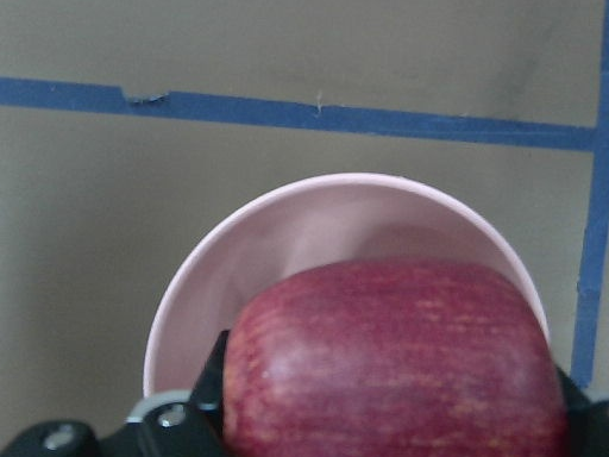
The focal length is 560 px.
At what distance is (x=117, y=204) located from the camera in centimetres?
20.7

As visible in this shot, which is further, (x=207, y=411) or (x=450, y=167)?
(x=450, y=167)

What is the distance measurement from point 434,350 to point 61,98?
6.46 inches

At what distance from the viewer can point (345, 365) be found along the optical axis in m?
0.102

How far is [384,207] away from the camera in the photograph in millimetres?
202

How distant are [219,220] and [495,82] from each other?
0.390 feet

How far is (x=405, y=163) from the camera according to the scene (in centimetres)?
21.3

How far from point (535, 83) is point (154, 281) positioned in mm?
166

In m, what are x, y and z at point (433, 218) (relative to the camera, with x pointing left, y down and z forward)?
(-0.043, -0.003, 0.182)

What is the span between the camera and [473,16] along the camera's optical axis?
0.210 metres

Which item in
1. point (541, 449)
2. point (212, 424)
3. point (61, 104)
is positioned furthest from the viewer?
point (61, 104)

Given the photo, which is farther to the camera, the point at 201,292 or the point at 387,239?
the point at 387,239

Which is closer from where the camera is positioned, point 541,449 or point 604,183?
point 541,449

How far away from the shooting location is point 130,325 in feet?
0.692

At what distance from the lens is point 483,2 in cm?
21.0

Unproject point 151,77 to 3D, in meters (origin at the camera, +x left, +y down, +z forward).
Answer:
(0.055, -0.054, 0.204)

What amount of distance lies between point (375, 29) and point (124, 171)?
107mm

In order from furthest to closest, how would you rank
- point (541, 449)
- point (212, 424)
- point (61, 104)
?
point (61, 104)
point (212, 424)
point (541, 449)

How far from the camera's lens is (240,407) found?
0.350 ft

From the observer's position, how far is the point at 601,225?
0.221 metres

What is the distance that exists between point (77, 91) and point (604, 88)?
0.662 feet

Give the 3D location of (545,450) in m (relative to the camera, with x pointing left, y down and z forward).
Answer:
(-0.038, 0.035, 0.086)

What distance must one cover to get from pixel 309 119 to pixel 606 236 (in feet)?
0.426
